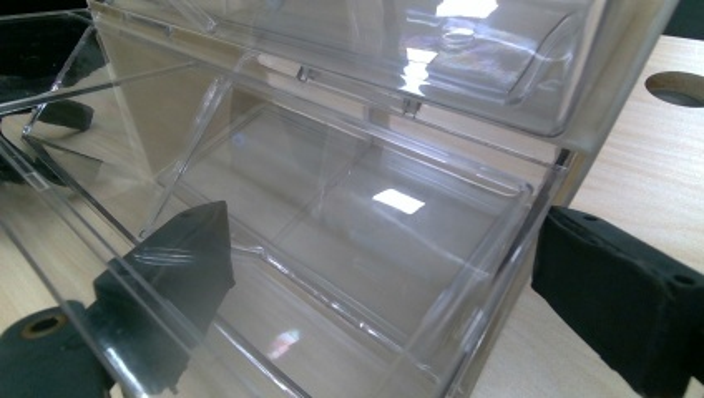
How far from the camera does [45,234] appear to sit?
277mm

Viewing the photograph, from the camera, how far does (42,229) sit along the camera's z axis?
0.280 metres

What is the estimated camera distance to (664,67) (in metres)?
0.312

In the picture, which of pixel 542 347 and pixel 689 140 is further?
pixel 689 140

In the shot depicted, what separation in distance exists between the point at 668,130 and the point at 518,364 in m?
0.216

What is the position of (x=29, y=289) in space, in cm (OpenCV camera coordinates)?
(-21.9, 6.2, 24.4)

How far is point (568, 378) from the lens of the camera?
16.9 centimetres

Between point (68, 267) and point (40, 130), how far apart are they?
0.549ft

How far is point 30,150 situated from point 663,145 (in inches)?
18.10

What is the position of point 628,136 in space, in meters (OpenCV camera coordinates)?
(0.202, -0.045, 0.261)

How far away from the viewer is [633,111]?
0.279 metres

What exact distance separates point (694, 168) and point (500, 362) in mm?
192

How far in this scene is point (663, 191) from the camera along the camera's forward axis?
0.227m

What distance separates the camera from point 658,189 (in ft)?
0.747

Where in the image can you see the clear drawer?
(357, 216)

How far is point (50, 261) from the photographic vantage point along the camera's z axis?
0.846ft
